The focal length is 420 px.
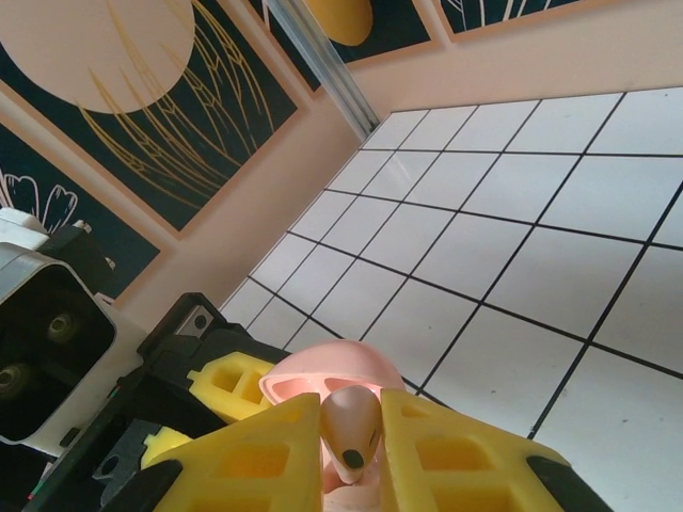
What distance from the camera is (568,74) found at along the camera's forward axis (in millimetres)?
493

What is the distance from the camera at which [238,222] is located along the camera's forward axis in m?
0.747

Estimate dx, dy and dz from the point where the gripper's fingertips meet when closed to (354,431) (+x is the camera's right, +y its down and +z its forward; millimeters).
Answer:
(0, -2, -14)

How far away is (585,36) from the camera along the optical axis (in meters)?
0.447

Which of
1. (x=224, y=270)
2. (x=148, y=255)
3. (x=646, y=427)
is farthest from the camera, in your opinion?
(x=224, y=270)

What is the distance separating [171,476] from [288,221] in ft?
2.360

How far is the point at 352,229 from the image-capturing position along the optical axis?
0.605m

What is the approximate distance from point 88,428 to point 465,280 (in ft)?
1.166

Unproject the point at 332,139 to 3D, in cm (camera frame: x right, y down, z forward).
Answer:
(-1.7, -23.6, 81.9)

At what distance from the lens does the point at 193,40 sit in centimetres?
65.1

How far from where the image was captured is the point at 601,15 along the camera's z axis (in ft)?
1.382

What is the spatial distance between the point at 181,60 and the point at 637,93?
2.014 ft

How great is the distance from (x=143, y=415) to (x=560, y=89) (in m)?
0.567

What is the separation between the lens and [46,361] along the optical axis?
11.9cm

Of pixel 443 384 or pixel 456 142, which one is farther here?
pixel 456 142

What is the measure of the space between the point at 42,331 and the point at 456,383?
0.315m

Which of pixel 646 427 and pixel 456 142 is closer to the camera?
pixel 646 427

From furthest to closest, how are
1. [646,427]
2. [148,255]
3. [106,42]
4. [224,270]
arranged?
[224,270]
[148,255]
[106,42]
[646,427]

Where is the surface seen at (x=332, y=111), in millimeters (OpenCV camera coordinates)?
(-17, -286, 808)

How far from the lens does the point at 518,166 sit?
1.598ft

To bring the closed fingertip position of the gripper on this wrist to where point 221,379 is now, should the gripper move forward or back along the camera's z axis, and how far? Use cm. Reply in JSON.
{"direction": "forward", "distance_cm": 5.3}

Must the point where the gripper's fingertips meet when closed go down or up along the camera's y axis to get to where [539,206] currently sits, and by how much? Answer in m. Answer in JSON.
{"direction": "up", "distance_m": 0.090}

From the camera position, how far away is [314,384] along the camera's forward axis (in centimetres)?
11.2

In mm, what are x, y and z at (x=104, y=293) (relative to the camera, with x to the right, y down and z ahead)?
(-372, 52, 656)

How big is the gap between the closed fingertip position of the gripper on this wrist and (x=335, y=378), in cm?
1.4

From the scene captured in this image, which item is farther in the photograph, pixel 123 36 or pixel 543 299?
pixel 123 36

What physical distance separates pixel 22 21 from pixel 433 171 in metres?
0.571
